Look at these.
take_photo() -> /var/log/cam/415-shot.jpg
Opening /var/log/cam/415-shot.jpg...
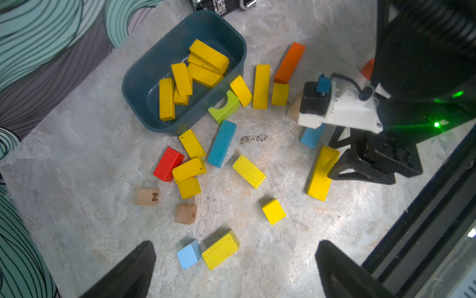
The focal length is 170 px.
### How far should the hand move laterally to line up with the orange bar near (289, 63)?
11.2 cm to the right.

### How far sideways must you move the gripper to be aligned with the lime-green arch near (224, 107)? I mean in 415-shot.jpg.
2.2 cm to the left.

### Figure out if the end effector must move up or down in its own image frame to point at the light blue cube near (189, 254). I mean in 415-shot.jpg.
Down.

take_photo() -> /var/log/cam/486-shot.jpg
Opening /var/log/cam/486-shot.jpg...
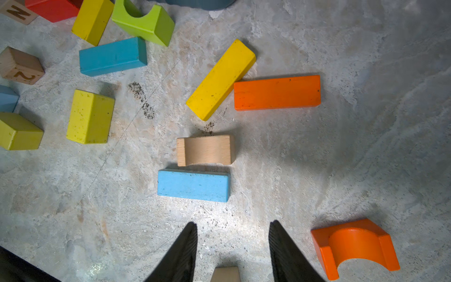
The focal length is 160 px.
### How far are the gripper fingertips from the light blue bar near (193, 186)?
9.7 cm.

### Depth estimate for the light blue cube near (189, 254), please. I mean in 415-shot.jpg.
28.2 cm.

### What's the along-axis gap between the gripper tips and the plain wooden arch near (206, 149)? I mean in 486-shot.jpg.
9.9 cm.

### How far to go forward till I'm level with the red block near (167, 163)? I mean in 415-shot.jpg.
21.3 cm.

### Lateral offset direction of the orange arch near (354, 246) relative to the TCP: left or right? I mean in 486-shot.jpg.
Right.

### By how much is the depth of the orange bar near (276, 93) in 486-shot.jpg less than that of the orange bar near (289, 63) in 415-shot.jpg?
17.3 cm.

